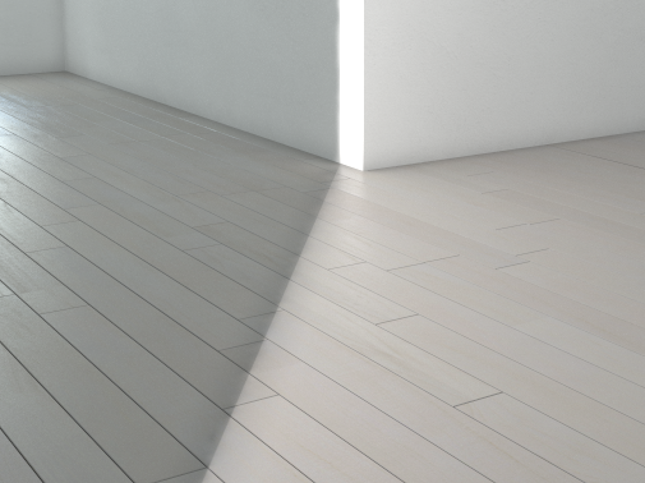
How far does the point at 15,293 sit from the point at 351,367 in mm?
1003

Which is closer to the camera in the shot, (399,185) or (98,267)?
(98,267)

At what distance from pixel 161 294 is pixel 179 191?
1128 millimetres

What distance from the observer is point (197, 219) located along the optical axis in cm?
367

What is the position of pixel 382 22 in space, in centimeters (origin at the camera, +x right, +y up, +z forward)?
(23, 82, 422)

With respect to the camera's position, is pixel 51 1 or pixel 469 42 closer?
pixel 469 42

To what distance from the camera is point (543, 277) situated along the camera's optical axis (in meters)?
3.06

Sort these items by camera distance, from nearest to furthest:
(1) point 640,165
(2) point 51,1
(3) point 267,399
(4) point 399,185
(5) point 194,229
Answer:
(3) point 267,399 < (5) point 194,229 < (4) point 399,185 < (1) point 640,165 < (2) point 51,1

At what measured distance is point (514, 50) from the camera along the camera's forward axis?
459 cm

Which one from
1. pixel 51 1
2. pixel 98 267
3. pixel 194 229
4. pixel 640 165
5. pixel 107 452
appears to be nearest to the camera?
pixel 107 452

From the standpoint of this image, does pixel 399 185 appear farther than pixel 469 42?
No

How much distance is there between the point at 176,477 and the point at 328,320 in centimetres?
83

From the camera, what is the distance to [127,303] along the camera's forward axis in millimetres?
2895

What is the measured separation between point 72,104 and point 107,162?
1.49 m

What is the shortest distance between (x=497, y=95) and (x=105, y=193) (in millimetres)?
1649

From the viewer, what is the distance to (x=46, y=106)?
5781mm

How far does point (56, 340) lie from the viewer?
2653 millimetres

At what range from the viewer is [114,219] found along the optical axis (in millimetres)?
3679

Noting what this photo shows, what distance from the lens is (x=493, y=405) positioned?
228 cm

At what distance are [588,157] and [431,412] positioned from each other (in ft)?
8.30

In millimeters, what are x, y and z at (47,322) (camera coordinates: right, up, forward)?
(-661, -194, 2771)

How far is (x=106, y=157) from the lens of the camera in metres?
4.59

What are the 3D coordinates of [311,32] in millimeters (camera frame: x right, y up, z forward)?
(-46, 837, 4505)
